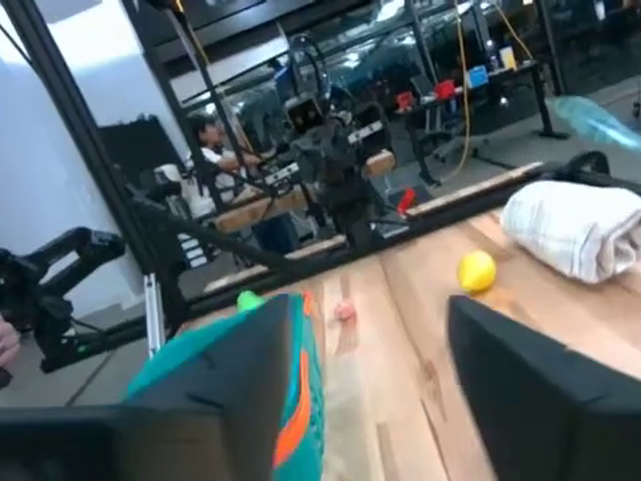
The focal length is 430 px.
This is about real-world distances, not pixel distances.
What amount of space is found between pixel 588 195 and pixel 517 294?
133 mm

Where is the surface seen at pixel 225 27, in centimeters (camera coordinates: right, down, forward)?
(-91.7, -205.7, 422.7)

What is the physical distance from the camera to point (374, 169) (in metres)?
0.72

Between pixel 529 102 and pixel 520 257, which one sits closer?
pixel 520 257

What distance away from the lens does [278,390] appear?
8.6 centimetres

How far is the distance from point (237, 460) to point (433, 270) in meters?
0.57

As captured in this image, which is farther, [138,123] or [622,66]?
[622,66]

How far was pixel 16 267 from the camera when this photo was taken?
0.77m

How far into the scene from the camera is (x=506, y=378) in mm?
78

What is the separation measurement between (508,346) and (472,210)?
713 millimetres

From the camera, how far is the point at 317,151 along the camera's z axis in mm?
653

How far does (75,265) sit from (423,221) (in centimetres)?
67.4

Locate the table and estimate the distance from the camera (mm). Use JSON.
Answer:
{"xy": [402, 341], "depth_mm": 475}

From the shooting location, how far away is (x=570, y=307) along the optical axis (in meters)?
0.41

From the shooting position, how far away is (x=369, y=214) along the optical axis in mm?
752

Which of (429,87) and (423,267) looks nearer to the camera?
(423,267)

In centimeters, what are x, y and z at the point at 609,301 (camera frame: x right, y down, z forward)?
(27.7, 5.8, 40.1)

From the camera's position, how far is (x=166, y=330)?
75.3 cm
